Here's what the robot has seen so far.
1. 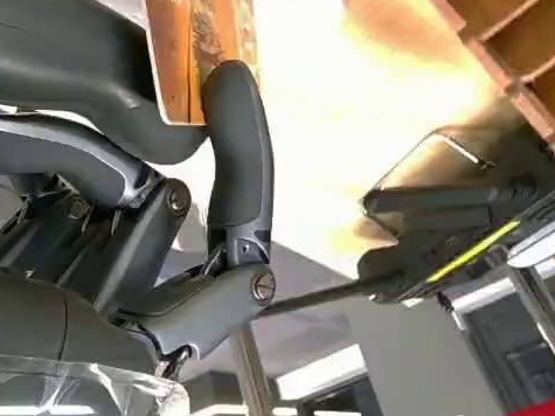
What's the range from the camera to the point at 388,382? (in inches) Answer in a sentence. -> The point at 388,382 lies at roughly 42.9 in from the camera.
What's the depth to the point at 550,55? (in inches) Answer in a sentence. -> The estimated depth of the point at 550,55 from the camera is 6.1 in.
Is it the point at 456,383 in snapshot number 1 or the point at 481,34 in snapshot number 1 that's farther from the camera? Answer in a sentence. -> Of the point at 456,383 in snapshot number 1 and the point at 481,34 in snapshot number 1, the one with the larger depth is the point at 456,383 in snapshot number 1.
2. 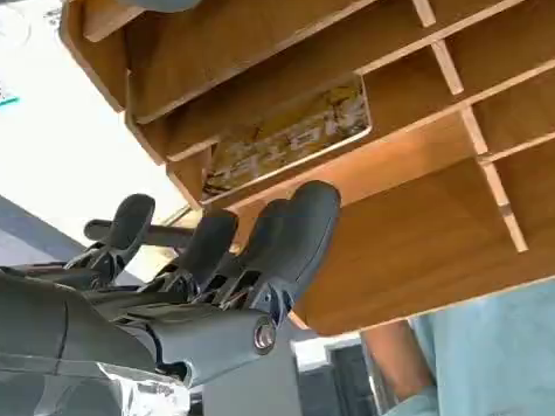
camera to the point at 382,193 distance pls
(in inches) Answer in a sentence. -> Measured from the camera, the point at 382,193 is 10.2 in away.
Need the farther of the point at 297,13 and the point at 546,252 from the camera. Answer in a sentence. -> Of the pair the point at 297,13 and the point at 546,252, the one farther out is the point at 546,252.
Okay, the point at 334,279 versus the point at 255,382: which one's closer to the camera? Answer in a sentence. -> Between the point at 334,279 and the point at 255,382, the one more in the foreground is the point at 334,279.
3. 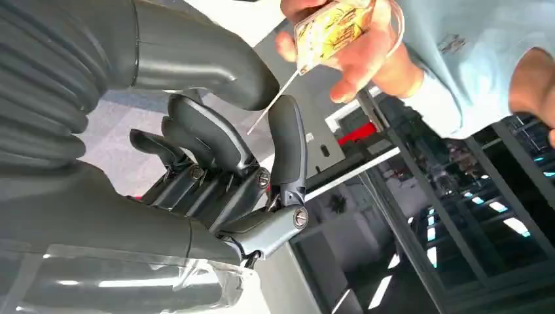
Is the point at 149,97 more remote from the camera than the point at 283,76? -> yes
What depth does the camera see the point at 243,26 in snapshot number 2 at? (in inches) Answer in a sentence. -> From the lens, the point at 243,26 in snapshot number 2 is about 6.6 in away.
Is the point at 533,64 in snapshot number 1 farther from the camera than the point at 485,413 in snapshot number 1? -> no
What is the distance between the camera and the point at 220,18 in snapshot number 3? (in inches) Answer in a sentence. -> Seen from the camera, the point at 220,18 in snapshot number 3 lies at a depth of 20.1 in.
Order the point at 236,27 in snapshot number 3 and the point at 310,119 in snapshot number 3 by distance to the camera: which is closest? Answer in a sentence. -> Between the point at 236,27 in snapshot number 3 and the point at 310,119 in snapshot number 3, the lens is nearest to the point at 236,27 in snapshot number 3.
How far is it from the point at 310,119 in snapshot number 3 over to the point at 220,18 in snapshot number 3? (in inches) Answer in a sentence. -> The straight-line distance between the point at 310,119 in snapshot number 3 and the point at 220,18 in snapshot number 3 is 24.1 in.
